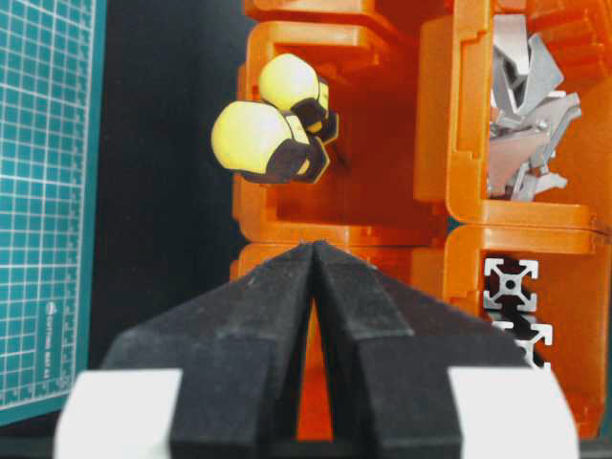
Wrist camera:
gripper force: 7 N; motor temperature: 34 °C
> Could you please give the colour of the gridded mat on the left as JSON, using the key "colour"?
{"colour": "teal"}
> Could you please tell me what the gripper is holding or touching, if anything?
Nothing that can be seen
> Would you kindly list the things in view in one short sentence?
In view are several open bins, two objects with rounded ends, some grey angular pieces, some black and white parts, a gridded mat and the gripper.
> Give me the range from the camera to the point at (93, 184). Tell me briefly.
The z-distance from the camera to the point at (93, 184) is 0.391 meters.
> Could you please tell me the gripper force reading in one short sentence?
The gripper force reading is 7 N.
